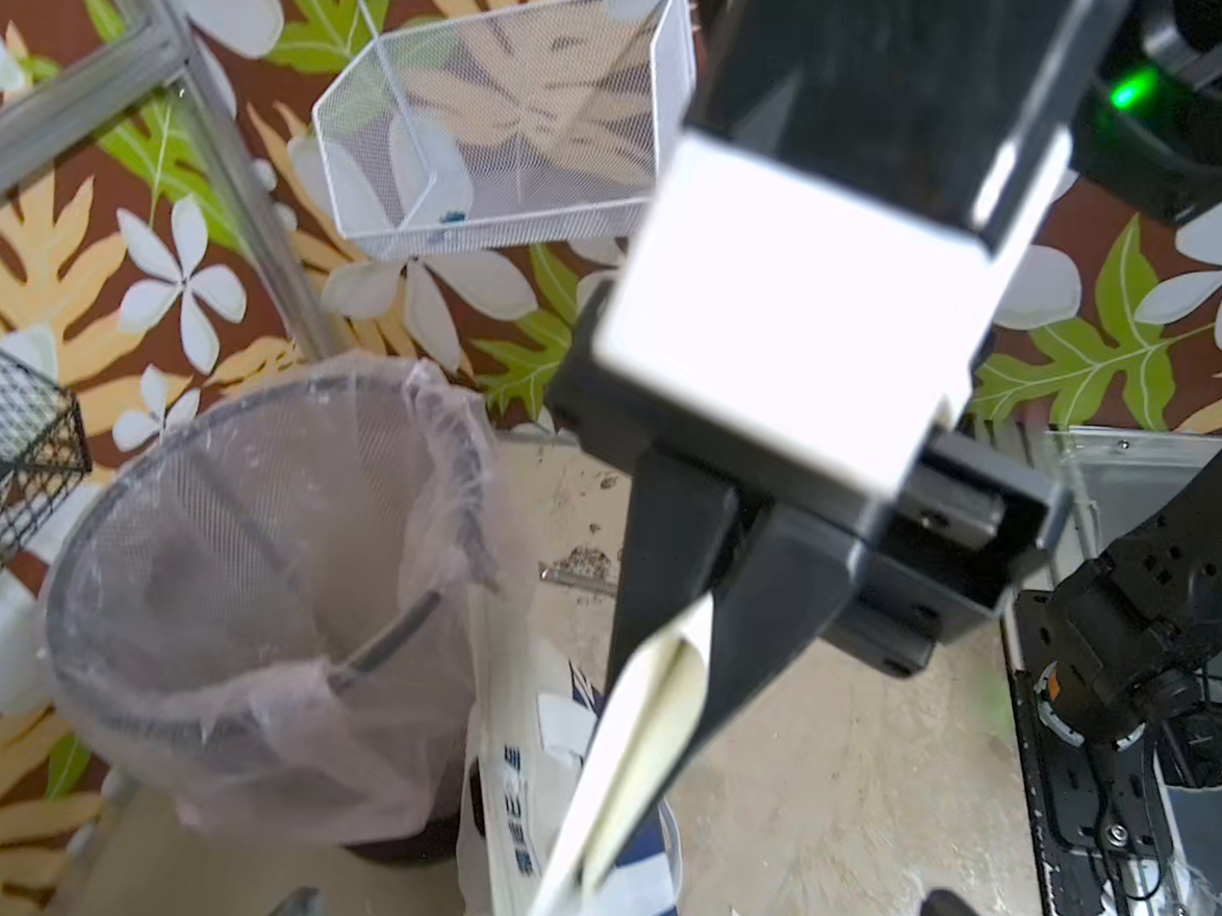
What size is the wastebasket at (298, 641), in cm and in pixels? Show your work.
Physical span ≈ 26.9 cm
Edge pixels: (220, 406), (365, 842)
Span in the image = √((365 - 220)² + (842 - 406)²) = 459 px
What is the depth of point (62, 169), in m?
0.540
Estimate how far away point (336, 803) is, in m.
0.359
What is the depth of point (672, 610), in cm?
13.3
